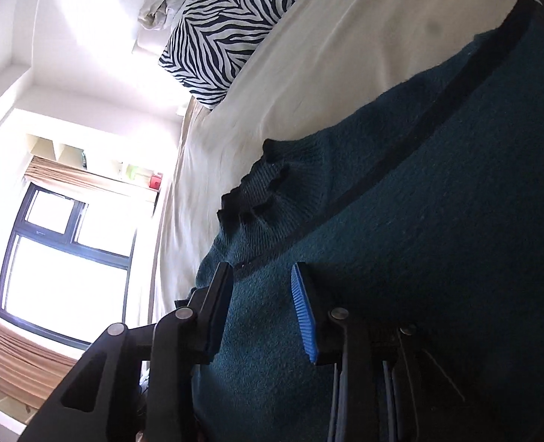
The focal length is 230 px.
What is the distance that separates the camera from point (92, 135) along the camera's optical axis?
5.051 feet

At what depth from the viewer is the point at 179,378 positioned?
5.0cm

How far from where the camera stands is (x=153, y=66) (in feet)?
4.676

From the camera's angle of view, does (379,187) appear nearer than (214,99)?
Yes

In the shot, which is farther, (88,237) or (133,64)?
(88,237)

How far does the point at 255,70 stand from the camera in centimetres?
35.7

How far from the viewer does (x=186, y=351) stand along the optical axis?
0.064 metres

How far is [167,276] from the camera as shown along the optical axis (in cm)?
53.6

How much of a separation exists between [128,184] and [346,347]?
8.885ft

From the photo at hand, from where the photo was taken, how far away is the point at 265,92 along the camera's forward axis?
289 millimetres

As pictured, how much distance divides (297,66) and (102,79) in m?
2.276

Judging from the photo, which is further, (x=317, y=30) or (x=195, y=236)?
(x=195, y=236)

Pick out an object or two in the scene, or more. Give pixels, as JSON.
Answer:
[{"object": "window", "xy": [66, 261]}, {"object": "sweater", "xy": [420, 230]}, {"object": "collar", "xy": [254, 201]}]

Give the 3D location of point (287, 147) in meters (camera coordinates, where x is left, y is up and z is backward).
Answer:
(-0.013, 0.060, -0.183)

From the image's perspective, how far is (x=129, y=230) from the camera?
229.3 centimetres

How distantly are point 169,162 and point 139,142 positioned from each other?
0.357m

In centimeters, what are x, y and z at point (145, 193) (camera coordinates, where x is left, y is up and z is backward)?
(140.8, 29.6, -230.2)

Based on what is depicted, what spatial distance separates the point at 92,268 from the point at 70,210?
29.32 inches
